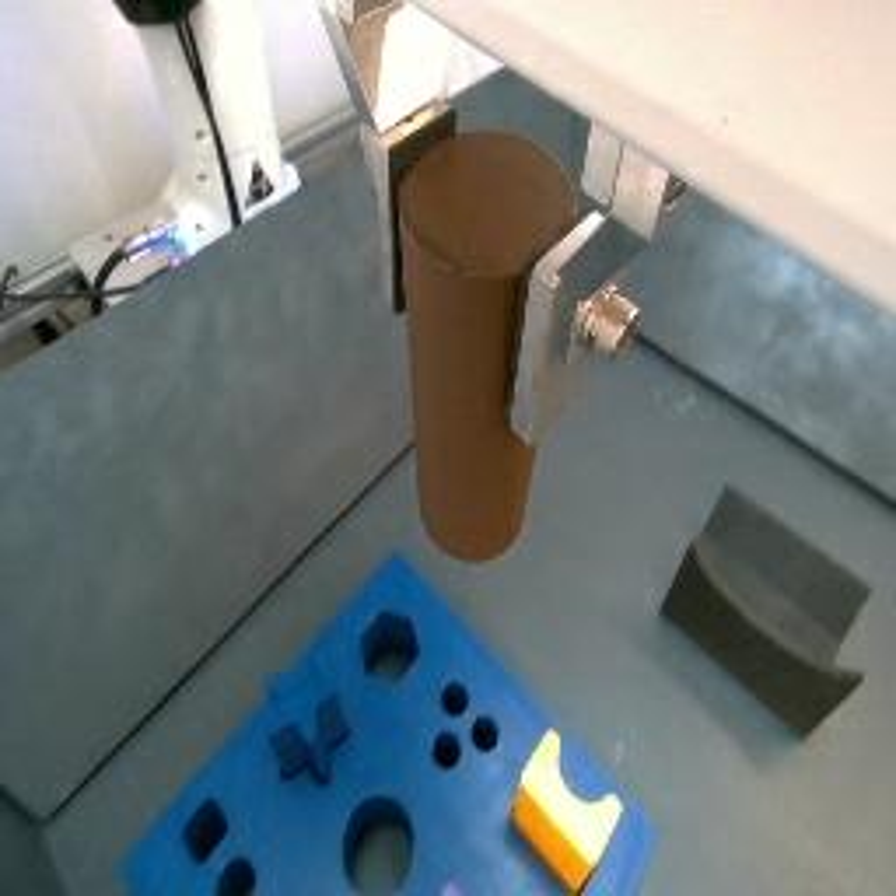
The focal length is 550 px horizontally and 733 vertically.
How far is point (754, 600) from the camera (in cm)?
45.6
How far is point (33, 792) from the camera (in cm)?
36.8
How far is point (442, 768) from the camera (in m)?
0.38
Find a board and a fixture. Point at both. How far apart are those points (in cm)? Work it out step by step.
Board: pixel (369, 754), depth ~ 35.2 cm
Fixture: pixel (771, 603), depth ~ 45.5 cm
Difference in the image plane ~ 32.8 cm
Depth difference = 45.5 - 35.2 = 10.3 cm
Distance = sqrt(difference in the image plane**2 + depth difference**2) = sqrt(32.8**2 + 10.3**2) = 34.4 cm
